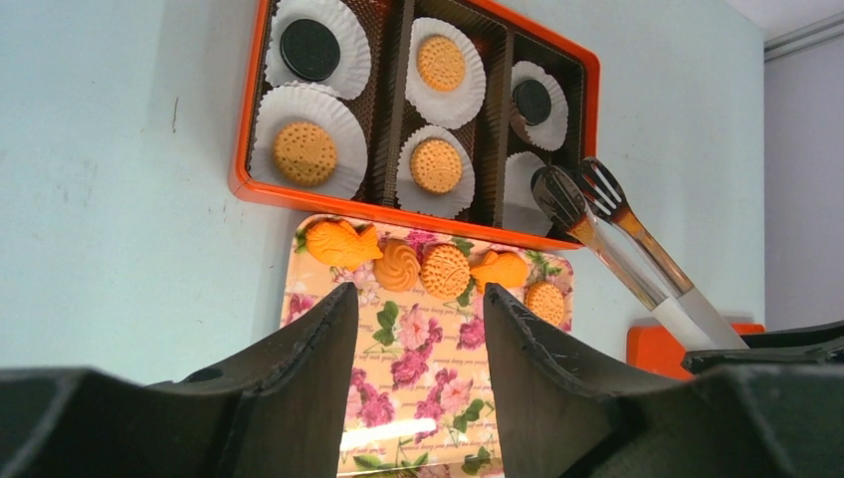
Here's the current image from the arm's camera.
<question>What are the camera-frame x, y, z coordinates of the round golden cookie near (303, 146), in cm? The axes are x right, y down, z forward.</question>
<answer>(-9.1, -7.1, 32.2)</answer>
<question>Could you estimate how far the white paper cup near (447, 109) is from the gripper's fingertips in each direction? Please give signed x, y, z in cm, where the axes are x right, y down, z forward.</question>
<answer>(2.3, -13.9, 24.5)</answer>
